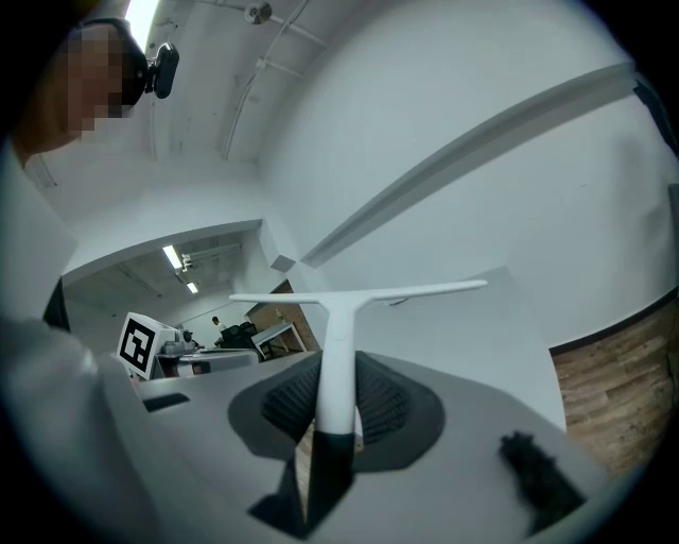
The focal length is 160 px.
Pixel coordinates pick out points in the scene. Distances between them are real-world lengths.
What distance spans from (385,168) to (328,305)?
103.5cm

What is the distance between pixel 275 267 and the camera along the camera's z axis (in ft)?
6.369

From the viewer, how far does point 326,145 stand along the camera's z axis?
1097 mm

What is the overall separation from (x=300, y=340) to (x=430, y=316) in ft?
8.332

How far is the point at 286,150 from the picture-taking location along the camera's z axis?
1.422 meters

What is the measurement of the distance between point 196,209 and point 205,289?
4.987 metres

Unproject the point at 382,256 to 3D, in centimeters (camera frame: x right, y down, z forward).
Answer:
(32.7, -13.7, 124.9)

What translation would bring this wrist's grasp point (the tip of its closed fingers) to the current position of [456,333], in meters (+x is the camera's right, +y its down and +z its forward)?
(0.604, 0.253, 0.593)

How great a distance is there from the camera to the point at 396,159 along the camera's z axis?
2.659 ft

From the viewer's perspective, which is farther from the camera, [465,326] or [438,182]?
[438,182]

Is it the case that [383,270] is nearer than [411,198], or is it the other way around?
[411,198]

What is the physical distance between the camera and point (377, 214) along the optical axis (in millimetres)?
1168

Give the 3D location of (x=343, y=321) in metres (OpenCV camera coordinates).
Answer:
(0.002, 0.040, 0.132)

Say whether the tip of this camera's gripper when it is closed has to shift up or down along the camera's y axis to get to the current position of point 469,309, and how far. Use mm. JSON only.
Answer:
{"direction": "down", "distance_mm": 119}

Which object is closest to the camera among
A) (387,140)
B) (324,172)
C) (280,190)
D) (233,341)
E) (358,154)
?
(387,140)

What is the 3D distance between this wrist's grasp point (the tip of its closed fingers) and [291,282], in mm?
2032

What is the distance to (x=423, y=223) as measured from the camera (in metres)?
0.962

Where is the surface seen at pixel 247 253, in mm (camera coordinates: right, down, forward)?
(-2053, -449, 3219)

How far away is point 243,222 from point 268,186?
23.74 inches

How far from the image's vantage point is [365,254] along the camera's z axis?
135.3cm

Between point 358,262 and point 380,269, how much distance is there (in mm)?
226

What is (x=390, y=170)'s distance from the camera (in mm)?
855

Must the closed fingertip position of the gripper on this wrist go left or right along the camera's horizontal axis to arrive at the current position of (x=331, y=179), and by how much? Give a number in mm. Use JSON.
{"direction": "left", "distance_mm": 71}

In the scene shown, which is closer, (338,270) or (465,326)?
(465,326)

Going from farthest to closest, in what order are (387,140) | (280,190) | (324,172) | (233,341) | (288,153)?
(233,341), (280,190), (288,153), (324,172), (387,140)

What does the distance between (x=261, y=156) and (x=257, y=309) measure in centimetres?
385.1

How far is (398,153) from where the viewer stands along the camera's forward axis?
2.585 ft
